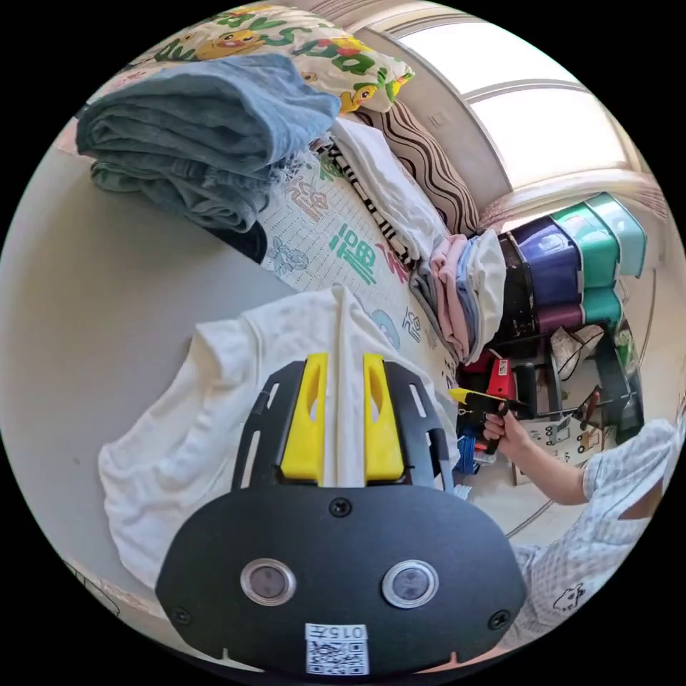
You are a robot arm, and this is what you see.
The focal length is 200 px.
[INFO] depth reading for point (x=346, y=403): 10 inches
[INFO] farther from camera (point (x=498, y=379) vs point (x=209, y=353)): Point (x=498, y=379)
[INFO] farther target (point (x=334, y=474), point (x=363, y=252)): Point (x=363, y=252)
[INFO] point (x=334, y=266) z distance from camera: 12 inches
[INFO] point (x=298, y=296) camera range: 9 inches
